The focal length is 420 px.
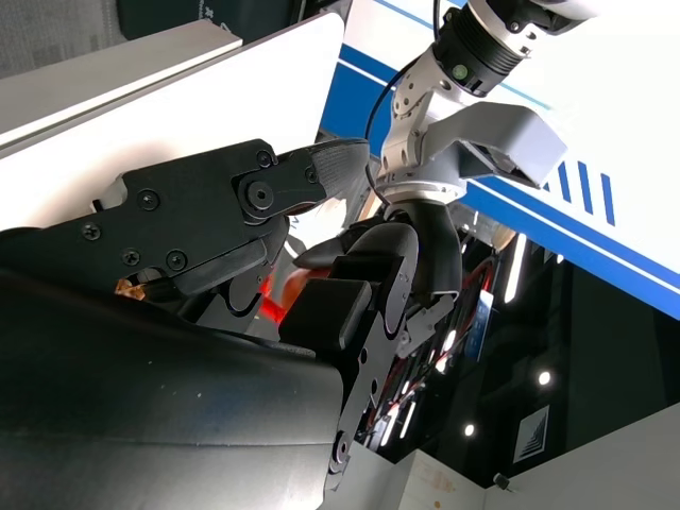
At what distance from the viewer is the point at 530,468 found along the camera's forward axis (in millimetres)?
2894

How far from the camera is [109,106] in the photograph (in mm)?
277

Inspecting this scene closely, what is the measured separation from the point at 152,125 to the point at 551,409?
3485 millimetres

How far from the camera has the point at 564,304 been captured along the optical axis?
3755 millimetres

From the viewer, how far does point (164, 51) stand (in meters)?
0.329

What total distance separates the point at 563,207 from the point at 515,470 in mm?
2610

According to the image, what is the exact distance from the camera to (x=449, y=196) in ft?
1.146

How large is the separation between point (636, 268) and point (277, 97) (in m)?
1.091

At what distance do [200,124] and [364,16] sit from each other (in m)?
0.892

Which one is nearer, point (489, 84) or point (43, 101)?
point (43, 101)

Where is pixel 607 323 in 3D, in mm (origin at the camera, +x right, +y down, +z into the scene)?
(2008, 498, 3154)

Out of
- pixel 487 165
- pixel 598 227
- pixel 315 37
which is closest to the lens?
pixel 487 165

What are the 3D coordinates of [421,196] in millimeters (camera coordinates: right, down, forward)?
(66, -52, 352)

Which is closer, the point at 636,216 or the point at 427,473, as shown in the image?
the point at 636,216

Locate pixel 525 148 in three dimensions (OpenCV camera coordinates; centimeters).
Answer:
(10.7, -6.4, 24.4)

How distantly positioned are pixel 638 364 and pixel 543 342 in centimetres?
103.2

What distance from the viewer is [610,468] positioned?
7.445 ft

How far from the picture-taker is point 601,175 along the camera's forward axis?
102.3cm

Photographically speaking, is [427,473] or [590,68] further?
[427,473]

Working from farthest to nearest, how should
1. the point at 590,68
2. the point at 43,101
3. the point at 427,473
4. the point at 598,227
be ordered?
the point at 427,473
the point at 598,227
the point at 590,68
the point at 43,101

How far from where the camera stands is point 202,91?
0.348 meters

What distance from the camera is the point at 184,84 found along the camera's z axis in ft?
1.066

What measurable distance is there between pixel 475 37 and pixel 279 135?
0.285 m
